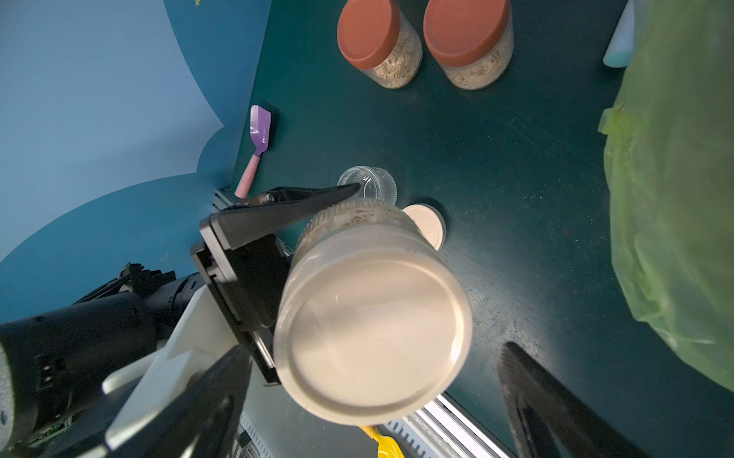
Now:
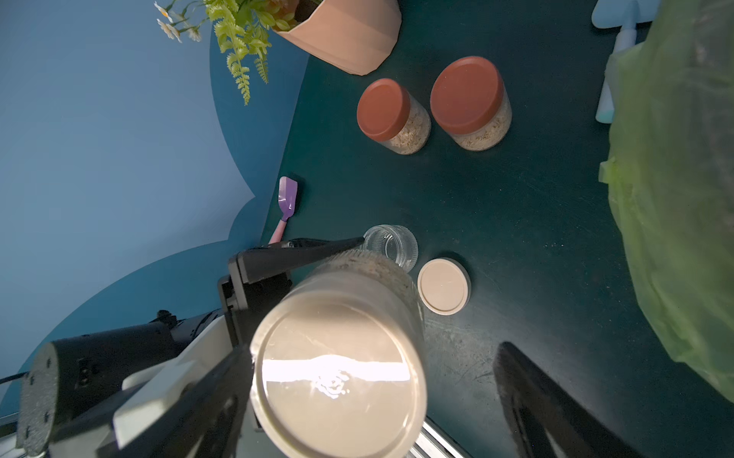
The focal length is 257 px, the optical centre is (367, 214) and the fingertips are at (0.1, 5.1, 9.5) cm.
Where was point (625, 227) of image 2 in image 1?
[615, 184]
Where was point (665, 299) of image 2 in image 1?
[643, 261]
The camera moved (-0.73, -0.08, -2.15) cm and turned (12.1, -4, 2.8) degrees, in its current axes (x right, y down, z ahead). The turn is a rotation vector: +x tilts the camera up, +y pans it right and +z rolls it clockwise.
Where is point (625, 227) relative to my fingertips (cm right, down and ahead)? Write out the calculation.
Same point in image 1: (615, 184)
Lens distortion: small
Corrected for the turn = (615, 184) rotated by (-12.1, 4, -2.8) degrees = (649, 225)
Parallax in x = 649 - 625 = 24 px
Pixels from centre = 649 - 367 = 282 px
Depth = (focal length * move right - pixels from centre * move ahead) / parallax = (257 * (-0.73) - 282 * (-2.15)) / 24 = (-187.61 - (-606.3)) / 24 = 418.69 / 24 = 17.4 cm
Right of the camera = (x - centre x) * depth / focal length = (625 - 367) * 17.4 / 257 = 17.5 cm
Down from the camera = (y - centre y) * depth / focal length = (227 - 214) * 17.4 / 257 = 0.9 cm
Offset = (right, down, depth) - fingertips = (17.5, 0.9, 17.4) - (0.1, 5.1, 9.5) = (17.4, -4.2, 7.9) cm
Between the fingers? no
